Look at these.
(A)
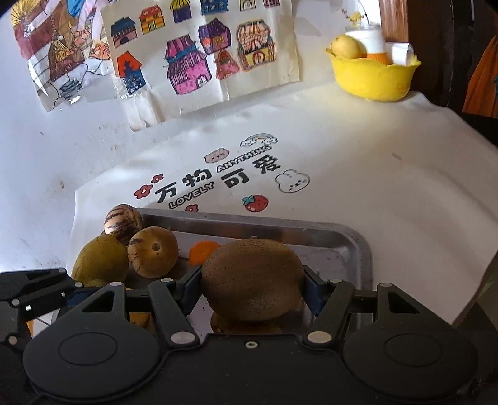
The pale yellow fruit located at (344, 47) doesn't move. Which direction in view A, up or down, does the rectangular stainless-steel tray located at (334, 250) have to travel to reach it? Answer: Up
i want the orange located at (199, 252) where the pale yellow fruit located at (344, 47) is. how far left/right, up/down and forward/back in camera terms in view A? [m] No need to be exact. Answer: Right by 0.21 m; up by 0.33 m; forward by 0.11 m
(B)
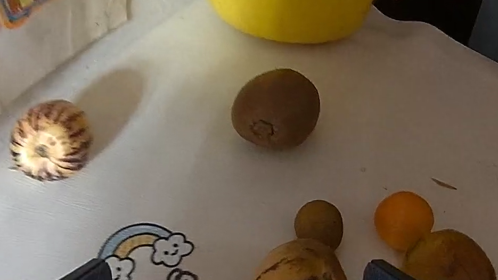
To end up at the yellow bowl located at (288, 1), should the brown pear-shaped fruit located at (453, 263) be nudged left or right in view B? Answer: Left
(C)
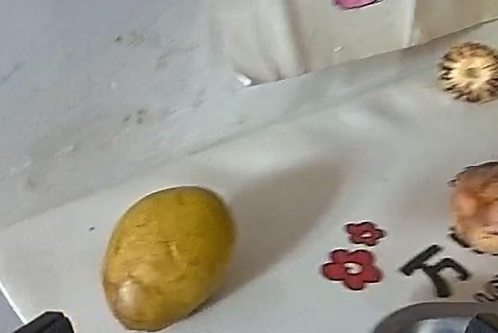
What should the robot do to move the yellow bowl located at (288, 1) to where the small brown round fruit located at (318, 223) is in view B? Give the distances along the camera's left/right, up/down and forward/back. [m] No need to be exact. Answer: Right by 0.00 m; down by 0.17 m; back by 0.10 m
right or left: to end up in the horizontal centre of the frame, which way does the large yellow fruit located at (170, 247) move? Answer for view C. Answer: Right
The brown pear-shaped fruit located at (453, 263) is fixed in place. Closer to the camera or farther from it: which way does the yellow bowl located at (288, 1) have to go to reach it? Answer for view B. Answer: Closer
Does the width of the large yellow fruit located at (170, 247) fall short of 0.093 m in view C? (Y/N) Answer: Y
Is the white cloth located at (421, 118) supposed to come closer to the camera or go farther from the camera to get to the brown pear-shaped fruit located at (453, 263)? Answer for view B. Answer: Closer
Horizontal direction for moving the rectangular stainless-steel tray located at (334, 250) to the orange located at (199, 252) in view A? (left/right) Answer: Left
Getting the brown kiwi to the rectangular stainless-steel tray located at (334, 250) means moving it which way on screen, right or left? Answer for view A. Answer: Right
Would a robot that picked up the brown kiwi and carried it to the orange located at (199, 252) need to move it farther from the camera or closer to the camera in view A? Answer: Farther
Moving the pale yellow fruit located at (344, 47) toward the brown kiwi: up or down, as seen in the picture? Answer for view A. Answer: Down
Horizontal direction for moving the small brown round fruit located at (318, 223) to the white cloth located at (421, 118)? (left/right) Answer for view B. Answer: Right
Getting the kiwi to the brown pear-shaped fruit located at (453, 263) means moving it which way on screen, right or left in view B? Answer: Right
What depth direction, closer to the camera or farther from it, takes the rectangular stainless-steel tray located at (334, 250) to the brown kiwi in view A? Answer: Closer
